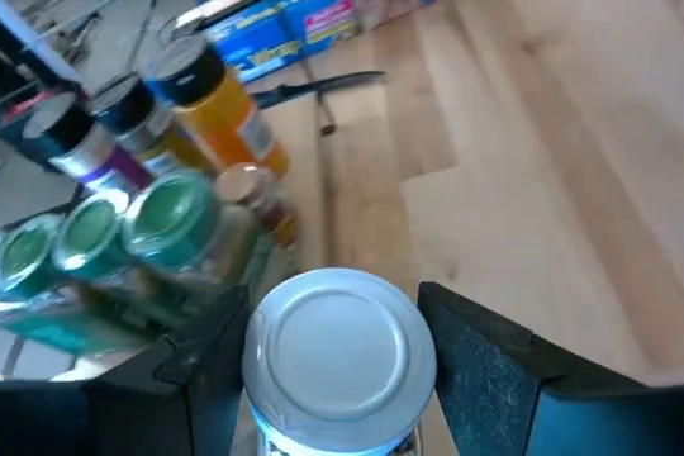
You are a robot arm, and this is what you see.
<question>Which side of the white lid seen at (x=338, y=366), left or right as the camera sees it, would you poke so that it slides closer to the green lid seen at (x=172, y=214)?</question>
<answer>Right.</answer>
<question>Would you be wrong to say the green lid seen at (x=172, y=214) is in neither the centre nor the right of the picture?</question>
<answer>No.</answer>
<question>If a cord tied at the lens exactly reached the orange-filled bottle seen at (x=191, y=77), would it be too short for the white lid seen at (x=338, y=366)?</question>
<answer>No.</answer>
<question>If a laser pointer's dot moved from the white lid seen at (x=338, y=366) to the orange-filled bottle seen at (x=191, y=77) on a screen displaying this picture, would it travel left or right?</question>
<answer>Left.</answer>
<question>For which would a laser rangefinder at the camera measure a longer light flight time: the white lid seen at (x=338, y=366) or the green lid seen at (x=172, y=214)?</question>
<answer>The green lid.</answer>
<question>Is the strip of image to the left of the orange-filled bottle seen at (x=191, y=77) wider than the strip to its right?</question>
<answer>No.</answer>
